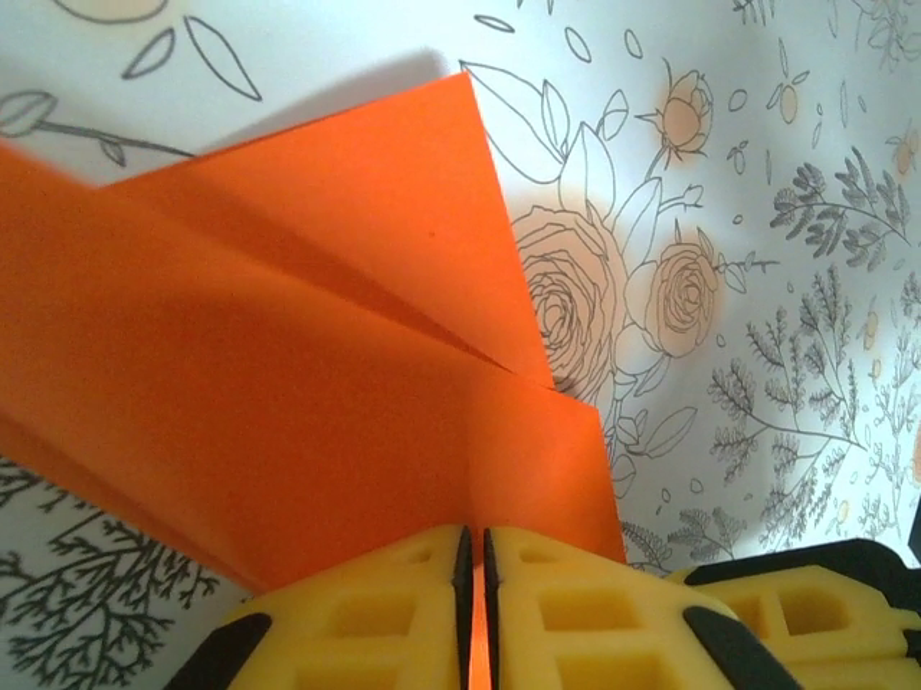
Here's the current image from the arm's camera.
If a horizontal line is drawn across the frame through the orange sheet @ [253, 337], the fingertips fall below it.
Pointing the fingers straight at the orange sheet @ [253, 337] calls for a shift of 28 mm to the left and 43 mm up.
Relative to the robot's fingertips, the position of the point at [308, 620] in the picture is lower.
